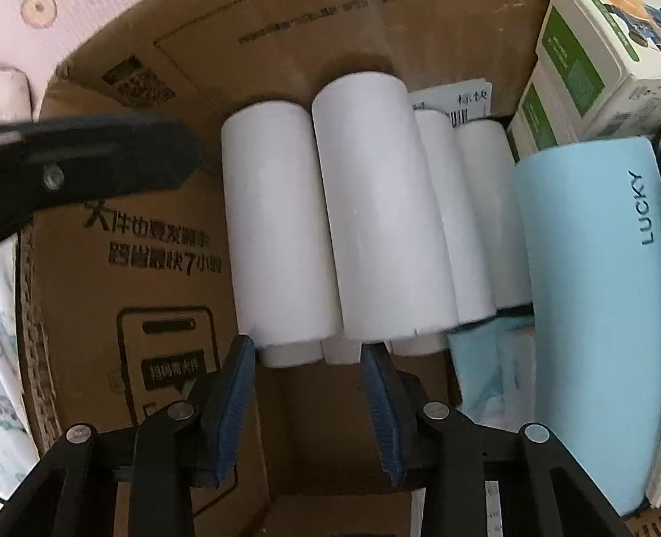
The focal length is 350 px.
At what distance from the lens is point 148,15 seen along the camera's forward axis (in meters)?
0.089

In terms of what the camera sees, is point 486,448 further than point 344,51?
No

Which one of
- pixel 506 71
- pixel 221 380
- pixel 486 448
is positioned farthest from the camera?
pixel 506 71

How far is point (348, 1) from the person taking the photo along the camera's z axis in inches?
4.31

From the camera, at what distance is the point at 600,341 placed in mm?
126

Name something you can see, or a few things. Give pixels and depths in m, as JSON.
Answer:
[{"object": "open corrugated cardboard box", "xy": [166, 278], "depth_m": 0.143}, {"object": "thin pale blue packet", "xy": [484, 358], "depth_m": 0.194}, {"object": "matte light blue notebook", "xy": [598, 301], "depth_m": 0.126}]

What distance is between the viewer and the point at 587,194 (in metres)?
0.126

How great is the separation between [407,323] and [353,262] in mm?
31

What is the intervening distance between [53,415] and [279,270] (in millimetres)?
100

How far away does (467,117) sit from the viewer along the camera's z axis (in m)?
0.199

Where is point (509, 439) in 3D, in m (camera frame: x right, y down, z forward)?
(0.047, 0.044, 0.075)

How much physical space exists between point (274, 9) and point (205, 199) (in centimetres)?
10.4

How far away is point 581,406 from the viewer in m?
0.130

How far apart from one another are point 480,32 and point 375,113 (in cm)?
7.2

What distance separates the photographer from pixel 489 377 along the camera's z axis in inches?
7.75

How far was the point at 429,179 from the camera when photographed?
0.146 metres

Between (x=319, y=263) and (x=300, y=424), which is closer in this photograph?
(x=319, y=263)

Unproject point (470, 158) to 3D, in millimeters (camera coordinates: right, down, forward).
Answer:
(86, -66, 196)
